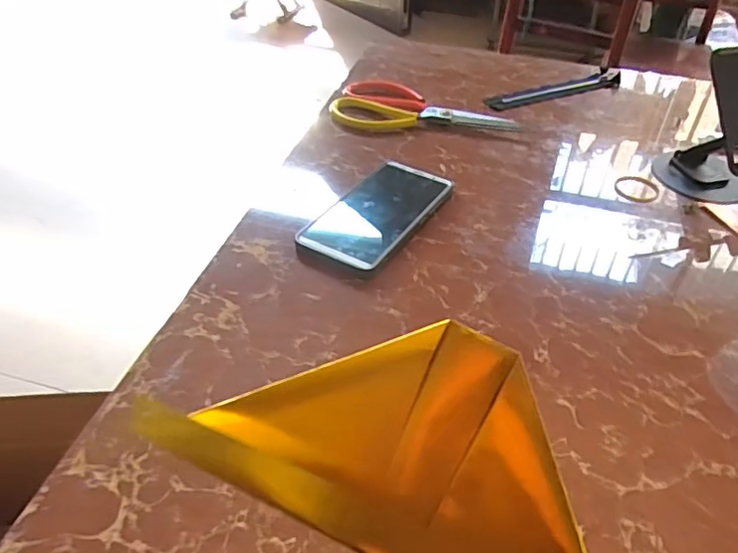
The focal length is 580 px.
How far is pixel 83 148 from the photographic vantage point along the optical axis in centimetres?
174.4

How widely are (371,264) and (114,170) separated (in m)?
1.499

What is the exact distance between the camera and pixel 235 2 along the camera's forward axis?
2386 millimetres

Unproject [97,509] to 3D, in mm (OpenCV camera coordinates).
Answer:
(-145, 125, 317)

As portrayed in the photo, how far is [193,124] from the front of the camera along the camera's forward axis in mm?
1958

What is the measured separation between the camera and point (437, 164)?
579mm

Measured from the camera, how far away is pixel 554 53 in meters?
1.149

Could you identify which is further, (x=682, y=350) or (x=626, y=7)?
(x=626, y=7)

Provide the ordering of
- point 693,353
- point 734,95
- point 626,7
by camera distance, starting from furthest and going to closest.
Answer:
point 626,7
point 734,95
point 693,353

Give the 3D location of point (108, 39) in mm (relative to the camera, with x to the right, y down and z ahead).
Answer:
(-951, -871, 2132)

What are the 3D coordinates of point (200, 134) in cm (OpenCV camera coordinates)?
(-55.6, -47.3, 192.7)

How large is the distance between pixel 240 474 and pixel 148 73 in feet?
7.098

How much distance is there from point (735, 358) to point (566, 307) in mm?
121

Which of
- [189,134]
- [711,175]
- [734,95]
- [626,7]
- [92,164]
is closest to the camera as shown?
[734,95]

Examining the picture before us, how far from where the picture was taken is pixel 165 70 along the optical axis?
212.4 centimetres

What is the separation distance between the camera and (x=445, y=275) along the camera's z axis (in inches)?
18.08

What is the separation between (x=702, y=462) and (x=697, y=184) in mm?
331

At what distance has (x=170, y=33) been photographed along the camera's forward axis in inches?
88.58

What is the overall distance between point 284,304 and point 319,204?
4.548 feet

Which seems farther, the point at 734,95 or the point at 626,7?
the point at 626,7

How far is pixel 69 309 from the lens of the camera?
1448mm

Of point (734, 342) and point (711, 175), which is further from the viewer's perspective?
point (711, 175)

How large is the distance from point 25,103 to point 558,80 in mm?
1699
